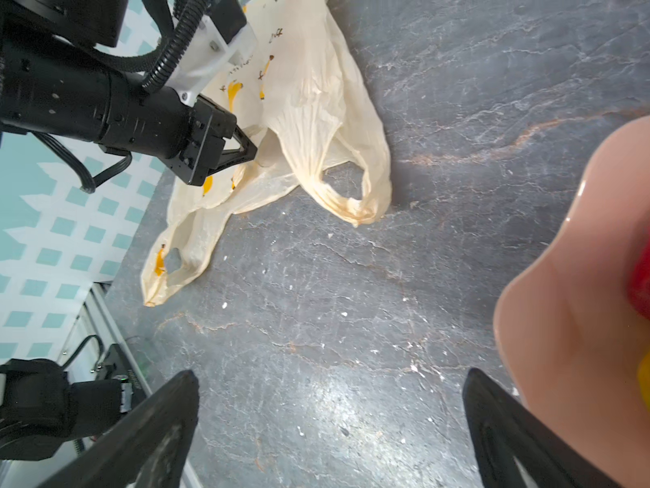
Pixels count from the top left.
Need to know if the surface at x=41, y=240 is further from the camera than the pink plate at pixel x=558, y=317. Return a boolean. True
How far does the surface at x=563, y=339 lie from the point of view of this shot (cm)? 14.2 cm
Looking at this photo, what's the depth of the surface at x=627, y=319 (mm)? 146 mm
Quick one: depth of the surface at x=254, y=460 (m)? 0.268 m
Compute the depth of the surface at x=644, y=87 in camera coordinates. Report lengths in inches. 7.0 in
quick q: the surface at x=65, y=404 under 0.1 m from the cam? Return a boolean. False
